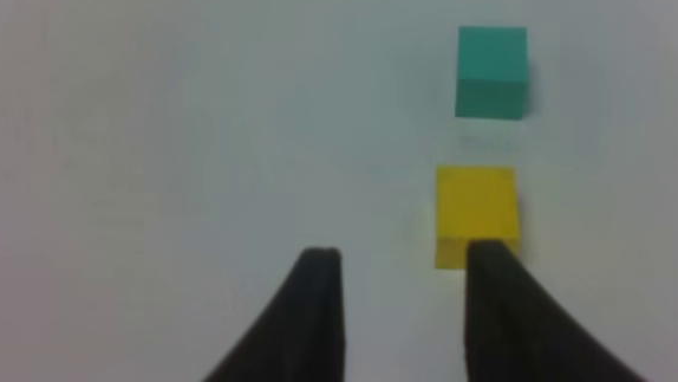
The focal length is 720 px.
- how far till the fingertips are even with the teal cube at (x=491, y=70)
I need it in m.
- The teal cube at (x=491, y=70) is 0.283 meters ahead.
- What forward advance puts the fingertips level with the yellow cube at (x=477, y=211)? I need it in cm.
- 21.0 centimeters forward.
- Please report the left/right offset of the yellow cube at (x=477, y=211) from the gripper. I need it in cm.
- It's 5.6 centimeters to the right.
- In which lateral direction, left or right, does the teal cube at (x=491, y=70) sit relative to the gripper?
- Right, judging by the image.
